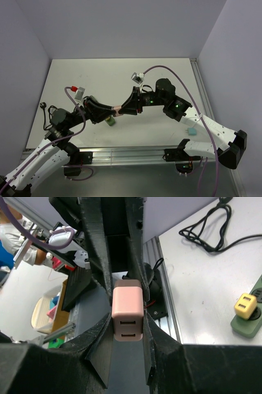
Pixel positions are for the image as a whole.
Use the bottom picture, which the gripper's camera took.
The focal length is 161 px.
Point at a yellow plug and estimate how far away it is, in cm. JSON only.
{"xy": [245, 305], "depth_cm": 31.6}
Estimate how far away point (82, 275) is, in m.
0.94
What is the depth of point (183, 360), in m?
0.03
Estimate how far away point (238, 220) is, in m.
0.50
